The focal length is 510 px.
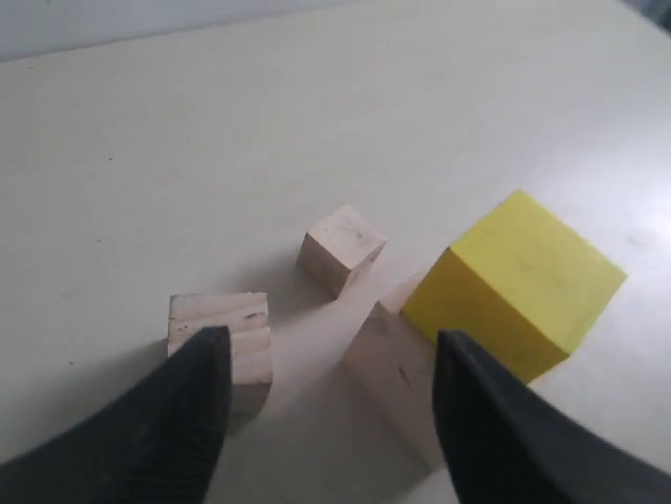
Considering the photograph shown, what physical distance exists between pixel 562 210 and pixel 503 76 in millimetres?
184

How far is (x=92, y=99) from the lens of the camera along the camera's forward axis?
1.302ft

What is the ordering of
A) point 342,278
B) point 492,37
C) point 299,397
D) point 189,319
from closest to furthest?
point 189,319 → point 299,397 → point 342,278 → point 492,37

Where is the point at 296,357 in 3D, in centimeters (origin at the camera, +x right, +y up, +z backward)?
(-2.2, -7.8, -31.2)

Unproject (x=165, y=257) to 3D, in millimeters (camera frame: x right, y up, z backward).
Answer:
(-108, -19, -331)

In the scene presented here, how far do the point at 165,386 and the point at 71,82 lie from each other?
0.385 m

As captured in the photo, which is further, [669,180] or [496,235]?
[669,180]

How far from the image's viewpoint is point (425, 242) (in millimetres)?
391

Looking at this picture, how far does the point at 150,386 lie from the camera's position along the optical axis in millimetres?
88

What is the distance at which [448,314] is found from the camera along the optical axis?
227 mm

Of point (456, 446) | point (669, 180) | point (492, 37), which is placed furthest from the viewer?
point (492, 37)

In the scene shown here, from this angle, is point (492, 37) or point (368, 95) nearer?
point (368, 95)

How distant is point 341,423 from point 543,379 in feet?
0.471

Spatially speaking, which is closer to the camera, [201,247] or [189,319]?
[189,319]

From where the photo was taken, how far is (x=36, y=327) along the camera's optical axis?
28.8cm

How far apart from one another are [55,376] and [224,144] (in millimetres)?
201

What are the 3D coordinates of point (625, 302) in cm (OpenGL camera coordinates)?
(22.6, -5.7, -40.3)

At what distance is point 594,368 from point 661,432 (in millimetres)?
54

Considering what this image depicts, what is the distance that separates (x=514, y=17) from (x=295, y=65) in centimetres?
32.5

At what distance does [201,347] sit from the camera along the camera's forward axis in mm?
102

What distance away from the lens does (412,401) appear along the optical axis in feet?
0.894

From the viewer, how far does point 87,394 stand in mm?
274

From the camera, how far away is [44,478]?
6.1 cm
